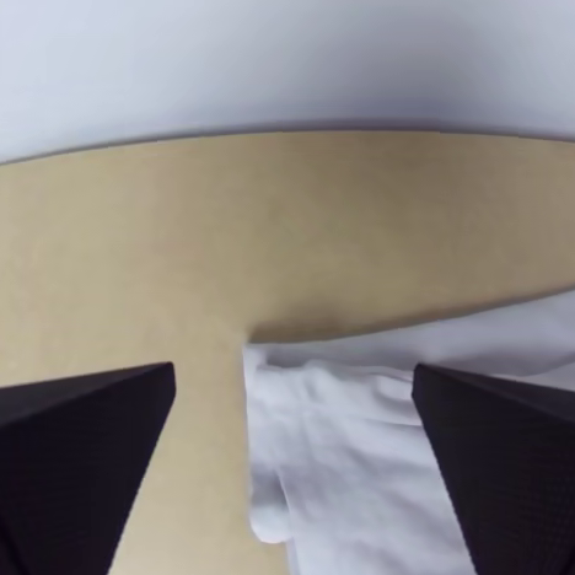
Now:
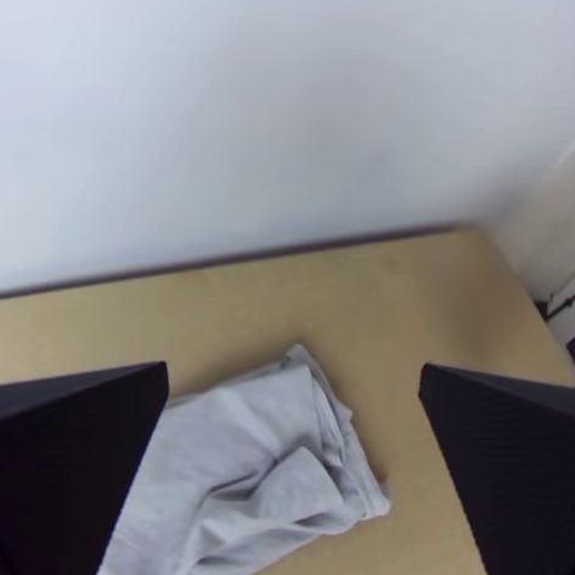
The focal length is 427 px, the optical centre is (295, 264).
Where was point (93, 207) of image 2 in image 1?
[519, 17]
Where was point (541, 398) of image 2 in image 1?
on the gripper
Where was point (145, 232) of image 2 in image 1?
[542, 77]
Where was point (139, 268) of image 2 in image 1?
[504, 126]
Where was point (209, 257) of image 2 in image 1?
[568, 132]
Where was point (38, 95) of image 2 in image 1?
out of view
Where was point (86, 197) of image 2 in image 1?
out of view
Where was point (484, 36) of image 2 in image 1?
out of view
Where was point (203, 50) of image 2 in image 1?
out of view
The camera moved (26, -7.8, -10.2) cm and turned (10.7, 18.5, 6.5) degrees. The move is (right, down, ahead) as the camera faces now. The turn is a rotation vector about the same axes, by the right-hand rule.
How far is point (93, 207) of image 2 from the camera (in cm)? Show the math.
Same point in image 1: (519, 17)
Lens distortion: too large to triangulate
Depth by eye ≈ 39.9 cm
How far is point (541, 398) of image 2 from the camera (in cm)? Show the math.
Same point in image 1: it moves with the camera, so can't triangulate
Depth by eye ≈ 6.0 cm
